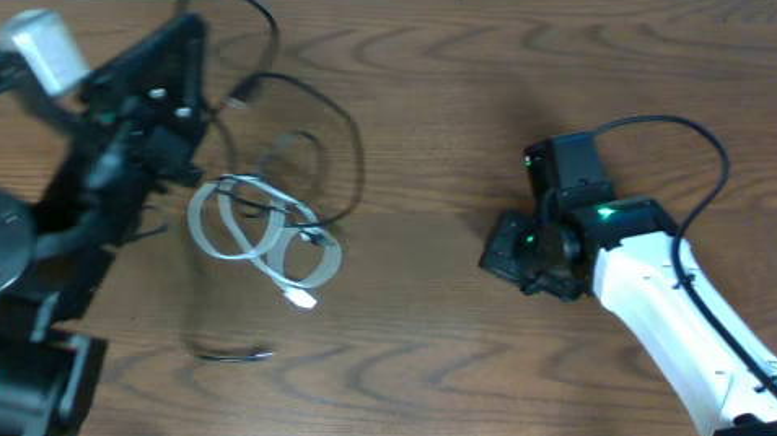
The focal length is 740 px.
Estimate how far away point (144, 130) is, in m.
0.420
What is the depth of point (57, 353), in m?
0.436
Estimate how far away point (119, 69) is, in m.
0.462
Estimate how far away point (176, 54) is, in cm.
48.6
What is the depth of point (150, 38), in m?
0.469
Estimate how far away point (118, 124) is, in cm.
41.9
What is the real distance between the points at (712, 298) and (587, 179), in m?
0.171
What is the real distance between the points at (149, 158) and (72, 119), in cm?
6.7
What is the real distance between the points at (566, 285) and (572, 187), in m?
0.153
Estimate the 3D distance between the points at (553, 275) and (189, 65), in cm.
42.2
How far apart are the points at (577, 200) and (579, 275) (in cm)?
7.4
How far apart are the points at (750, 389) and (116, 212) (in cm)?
39.6
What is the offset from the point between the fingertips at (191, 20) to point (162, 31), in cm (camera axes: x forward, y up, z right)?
-0.8, -1.0, -1.7
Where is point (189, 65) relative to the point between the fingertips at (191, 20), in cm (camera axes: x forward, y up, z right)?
-0.6, -3.1, 0.0
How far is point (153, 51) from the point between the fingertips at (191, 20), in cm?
4.3
